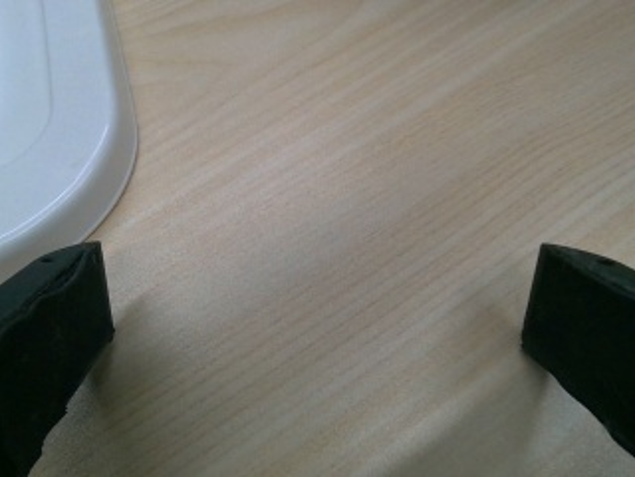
(1) Say how far pixel (270, 305) is from pixel (4, 40). Report lengths in inches.
Solution: around 4.5 inches
(2) Say how far pixel (508, 221) is from pixel (411, 346). Report lengths in inches.
Solution: around 1.7 inches
(3) Say how far pixel (582, 150) is from pixel (290, 269). Report lengths in inches.
Solution: around 3.6 inches
(4) Distance of pixel (4, 40) from camera < 9 inches? Answer yes or no.
Solution: yes
(5) Is pixel (582, 150) more distant from the camera than 3 inches? Answer yes or no.
Solution: yes
(6) Along the viewing direction, how far away is pixel (508, 221) (inches)?
Solution: around 4.6 inches
(7) Guess how far pixel (588, 428) is from the lens. Report lengths in inches.
Solution: around 3.8 inches
(8) How far does the camera sit from pixel (270, 305) (inches)?
Solution: around 4.0 inches
